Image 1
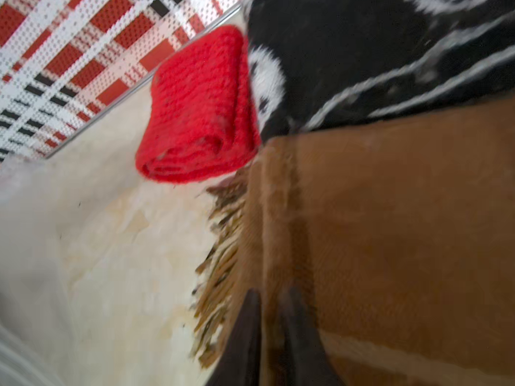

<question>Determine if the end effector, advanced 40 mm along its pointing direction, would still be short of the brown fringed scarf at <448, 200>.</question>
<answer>no</answer>
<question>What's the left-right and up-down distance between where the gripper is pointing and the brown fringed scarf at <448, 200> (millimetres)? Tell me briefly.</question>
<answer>About 73 mm to the right and 32 mm up.</answer>
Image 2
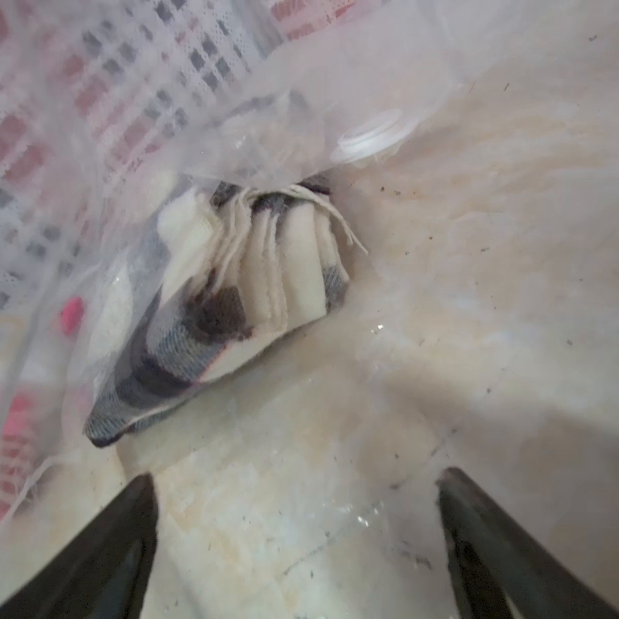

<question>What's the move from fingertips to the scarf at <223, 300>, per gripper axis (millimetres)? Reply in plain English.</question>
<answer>36 mm to the left, 12 mm up and 93 mm forward to reach the scarf at <223, 300>.</answer>
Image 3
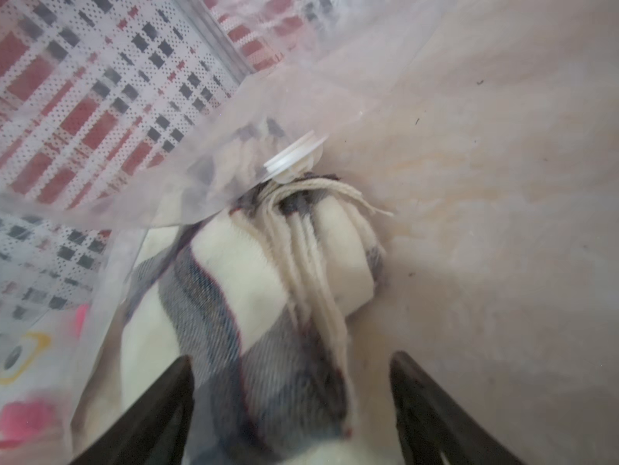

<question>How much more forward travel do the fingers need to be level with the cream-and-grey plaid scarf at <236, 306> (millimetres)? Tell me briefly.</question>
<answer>The cream-and-grey plaid scarf at <236, 306>: 41 mm.</answer>
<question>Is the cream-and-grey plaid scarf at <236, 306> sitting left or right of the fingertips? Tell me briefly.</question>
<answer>Confirmed: left.</answer>
